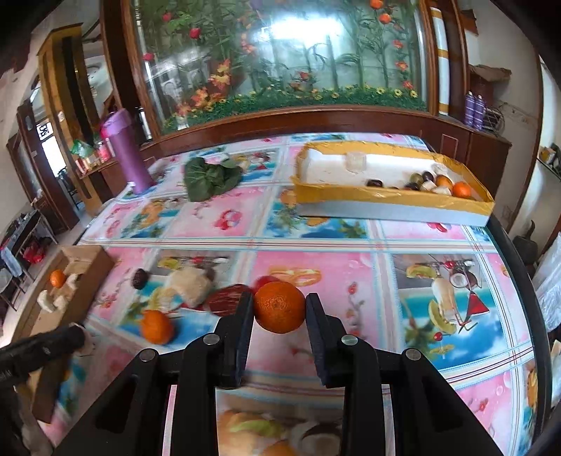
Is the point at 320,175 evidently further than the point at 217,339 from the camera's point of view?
Yes

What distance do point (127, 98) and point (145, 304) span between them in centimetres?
169.9

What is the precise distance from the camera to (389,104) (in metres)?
0.914

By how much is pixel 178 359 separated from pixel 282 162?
401 millimetres

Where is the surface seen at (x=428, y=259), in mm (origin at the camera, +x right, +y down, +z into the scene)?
(164, 19, 191)

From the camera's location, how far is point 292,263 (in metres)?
0.221

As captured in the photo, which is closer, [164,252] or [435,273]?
[435,273]

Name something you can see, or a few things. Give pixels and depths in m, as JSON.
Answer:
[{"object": "yellow-rimmed tray", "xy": [393, 205], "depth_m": 0.224}]

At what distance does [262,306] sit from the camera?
0.368 ft

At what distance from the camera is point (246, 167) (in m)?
0.424

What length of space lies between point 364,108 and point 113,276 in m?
1.246

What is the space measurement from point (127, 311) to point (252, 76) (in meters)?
1.299

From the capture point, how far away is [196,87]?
3.303 ft

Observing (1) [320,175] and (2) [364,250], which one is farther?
(1) [320,175]

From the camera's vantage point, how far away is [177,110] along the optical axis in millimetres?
1130

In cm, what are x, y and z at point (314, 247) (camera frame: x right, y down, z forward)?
(4.0, 0.6, 23.3)

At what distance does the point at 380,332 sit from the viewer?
0.498 feet

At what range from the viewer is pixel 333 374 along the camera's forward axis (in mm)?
65
